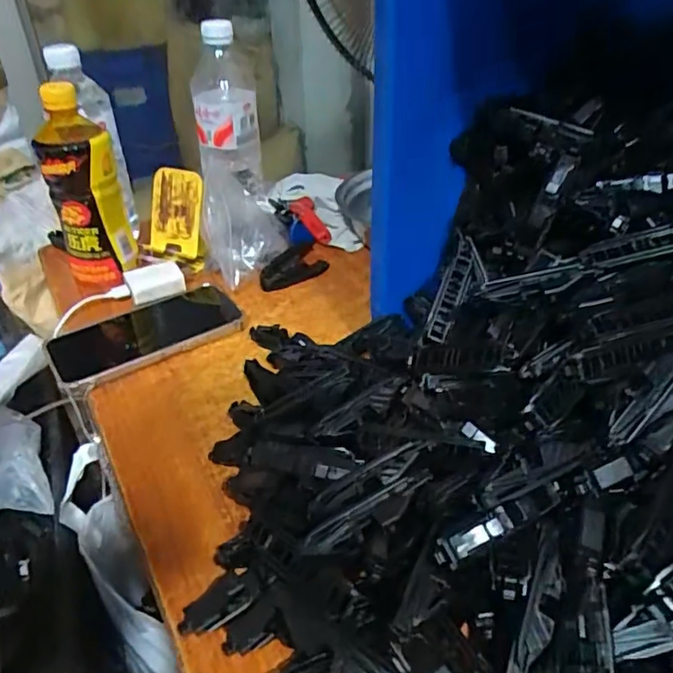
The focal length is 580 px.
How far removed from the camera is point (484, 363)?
0.33 metres

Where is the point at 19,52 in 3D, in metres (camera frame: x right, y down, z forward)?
(-0.599, -0.536, 1.091)

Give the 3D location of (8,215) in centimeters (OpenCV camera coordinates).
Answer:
(-49.5, -18.3, 87.2)

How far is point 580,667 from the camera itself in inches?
10.18

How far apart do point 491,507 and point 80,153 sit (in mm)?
464

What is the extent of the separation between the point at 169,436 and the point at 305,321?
0.598ft

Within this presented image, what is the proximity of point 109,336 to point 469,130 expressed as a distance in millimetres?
441

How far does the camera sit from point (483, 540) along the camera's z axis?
0.28 metres

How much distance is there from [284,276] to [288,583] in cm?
35.0

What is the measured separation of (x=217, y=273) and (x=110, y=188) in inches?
5.21

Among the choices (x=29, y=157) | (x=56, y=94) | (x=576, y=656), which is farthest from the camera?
(x=29, y=157)

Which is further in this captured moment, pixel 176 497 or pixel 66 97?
pixel 66 97

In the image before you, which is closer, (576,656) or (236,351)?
(576,656)

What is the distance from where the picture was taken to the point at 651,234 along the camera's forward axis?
369 millimetres

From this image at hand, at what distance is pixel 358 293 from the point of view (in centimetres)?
58.9

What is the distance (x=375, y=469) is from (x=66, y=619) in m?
0.63

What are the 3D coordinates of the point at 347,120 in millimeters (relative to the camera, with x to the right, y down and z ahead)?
(35, -678, 1812)

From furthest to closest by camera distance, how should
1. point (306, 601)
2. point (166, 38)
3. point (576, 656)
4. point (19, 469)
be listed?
1. point (166, 38)
2. point (19, 469)
3. point (306, 601)
4. point (576, 656)

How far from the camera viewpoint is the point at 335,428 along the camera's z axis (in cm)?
37.3

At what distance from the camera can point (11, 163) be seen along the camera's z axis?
123.3 centimetres

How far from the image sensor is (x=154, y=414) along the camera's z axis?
0.45 metres

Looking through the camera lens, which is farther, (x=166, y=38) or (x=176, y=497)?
(x=166, y=38)

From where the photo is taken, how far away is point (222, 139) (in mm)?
642
